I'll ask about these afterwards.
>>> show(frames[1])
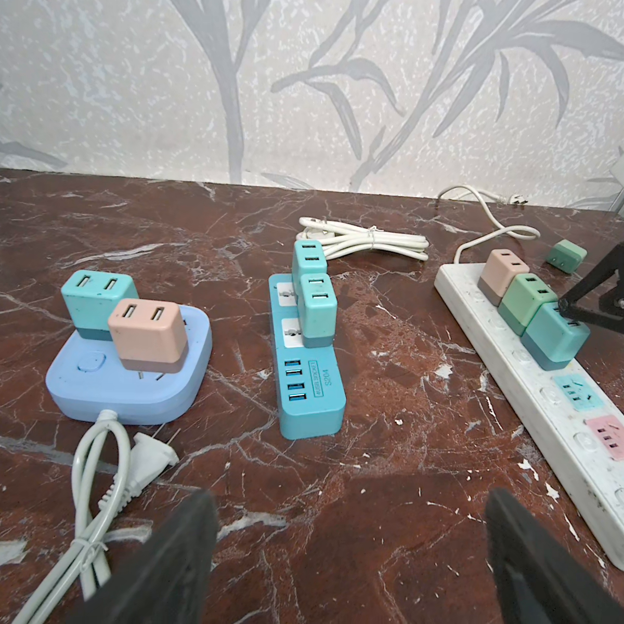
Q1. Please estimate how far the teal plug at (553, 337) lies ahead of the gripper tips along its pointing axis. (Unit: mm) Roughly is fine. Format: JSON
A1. {"answer_mm": 207}

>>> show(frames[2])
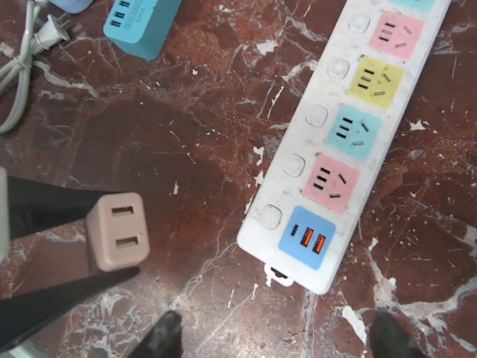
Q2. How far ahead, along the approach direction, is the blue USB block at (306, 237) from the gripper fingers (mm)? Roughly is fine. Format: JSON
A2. {"answer_mm": 117}

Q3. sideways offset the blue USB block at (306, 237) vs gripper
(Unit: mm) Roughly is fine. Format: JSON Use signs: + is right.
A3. {"right_mm": 29}

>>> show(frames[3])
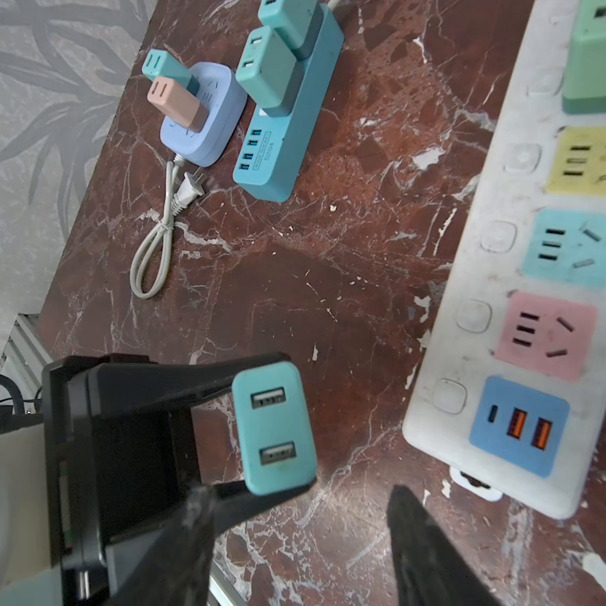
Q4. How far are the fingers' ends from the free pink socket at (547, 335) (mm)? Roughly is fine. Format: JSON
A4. {"answer_mm": 145}

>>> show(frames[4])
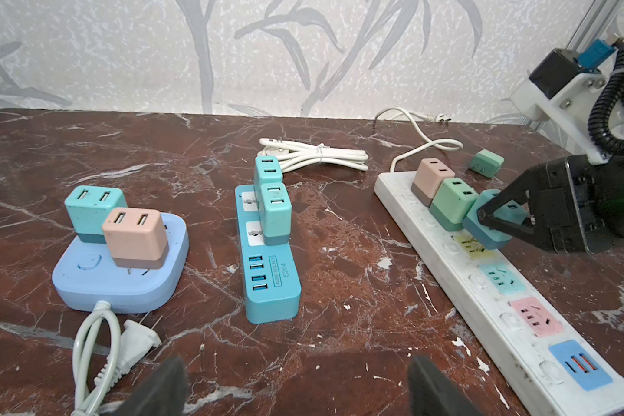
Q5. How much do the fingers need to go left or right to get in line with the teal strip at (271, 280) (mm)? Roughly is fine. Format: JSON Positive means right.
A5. {"right_mm": -21}

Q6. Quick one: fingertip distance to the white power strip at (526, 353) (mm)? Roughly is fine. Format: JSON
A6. {"answer_mm": 253}

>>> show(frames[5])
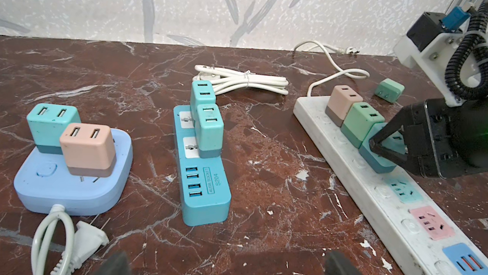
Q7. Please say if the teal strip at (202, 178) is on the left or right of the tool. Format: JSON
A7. {"answer": "left"}

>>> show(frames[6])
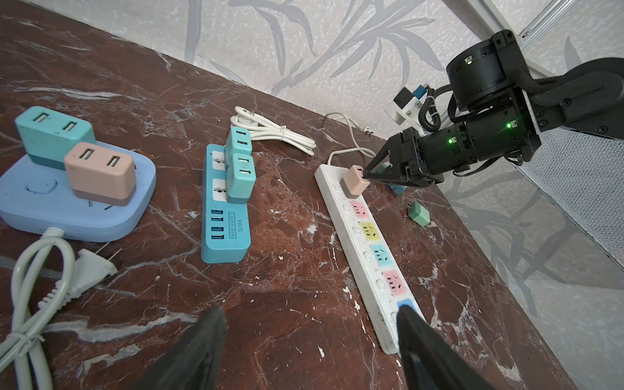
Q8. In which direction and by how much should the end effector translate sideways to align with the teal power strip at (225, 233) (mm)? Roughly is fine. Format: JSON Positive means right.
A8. {"right_mm": -96}

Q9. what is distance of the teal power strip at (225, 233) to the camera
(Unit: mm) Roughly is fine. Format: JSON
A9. {"answer_mm": 251}

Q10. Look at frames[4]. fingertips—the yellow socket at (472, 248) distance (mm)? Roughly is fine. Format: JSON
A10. {"answer_mm": 312}

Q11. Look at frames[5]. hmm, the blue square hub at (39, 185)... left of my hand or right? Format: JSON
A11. {"answer": "left"}

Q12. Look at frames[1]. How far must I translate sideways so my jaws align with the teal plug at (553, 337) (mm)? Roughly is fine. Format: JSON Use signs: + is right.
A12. {"right_mm": 185}

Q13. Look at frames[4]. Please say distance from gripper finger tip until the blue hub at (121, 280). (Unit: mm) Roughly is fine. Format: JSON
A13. {"answer_mm": 217}

